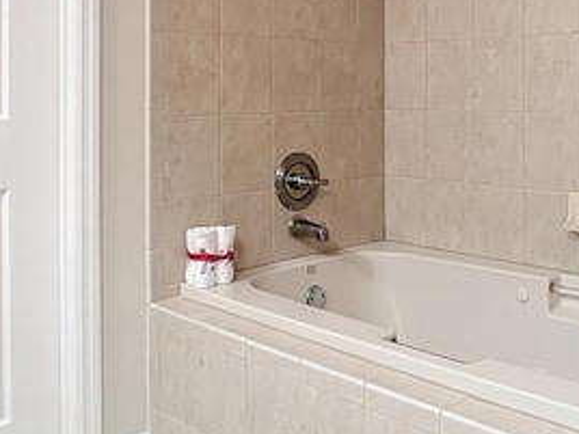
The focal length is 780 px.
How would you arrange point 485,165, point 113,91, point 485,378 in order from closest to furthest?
1. point 485,378
2. point 113,91
3. point 485,165

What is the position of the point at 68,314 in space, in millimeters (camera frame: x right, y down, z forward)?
(-585, 249, 2195)

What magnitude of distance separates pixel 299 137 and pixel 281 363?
3.22 feet

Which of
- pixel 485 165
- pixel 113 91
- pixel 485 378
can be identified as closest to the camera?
pixel 485 378

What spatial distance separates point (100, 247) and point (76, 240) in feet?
0.22

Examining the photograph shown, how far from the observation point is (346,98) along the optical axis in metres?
2.75

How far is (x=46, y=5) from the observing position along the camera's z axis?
2084mm

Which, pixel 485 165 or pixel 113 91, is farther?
pixel 485 165

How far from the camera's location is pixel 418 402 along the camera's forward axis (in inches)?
60.6

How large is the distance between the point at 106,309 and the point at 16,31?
2.58ft

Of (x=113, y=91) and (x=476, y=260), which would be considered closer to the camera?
(x=113, y=91)

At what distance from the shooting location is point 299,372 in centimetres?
179

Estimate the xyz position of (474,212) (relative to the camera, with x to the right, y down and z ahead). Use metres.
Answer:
(0.64, -0.02, 2.66)

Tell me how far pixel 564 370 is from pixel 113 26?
1.63 metres

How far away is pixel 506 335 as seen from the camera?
8.09 feet

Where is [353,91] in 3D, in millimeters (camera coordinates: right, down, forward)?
(233, -457, 2772)

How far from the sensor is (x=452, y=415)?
58.2 inches

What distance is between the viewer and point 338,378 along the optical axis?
1699mm

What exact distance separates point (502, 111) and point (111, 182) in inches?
49.8

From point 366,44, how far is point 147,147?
0.98m

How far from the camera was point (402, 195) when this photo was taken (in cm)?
288

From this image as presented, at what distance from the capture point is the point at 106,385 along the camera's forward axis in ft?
7.41
